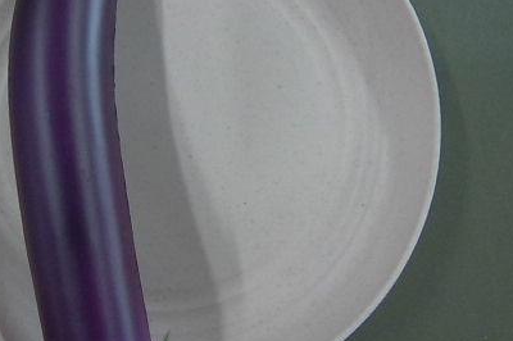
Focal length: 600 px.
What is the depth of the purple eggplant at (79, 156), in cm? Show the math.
Actual span ≈ 4.0 cm
Opposite edges: (15, 163), (120, 153)
Apparent span = √((120 − 15)² + (163 − 153)²) = 105 px
Distance = focal length × actual span ÷ apparent span = 600 × 4.0 ÷ 105 = 22.9 cm
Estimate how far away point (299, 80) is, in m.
0.275
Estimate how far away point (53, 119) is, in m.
0.227
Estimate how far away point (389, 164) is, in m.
0.262
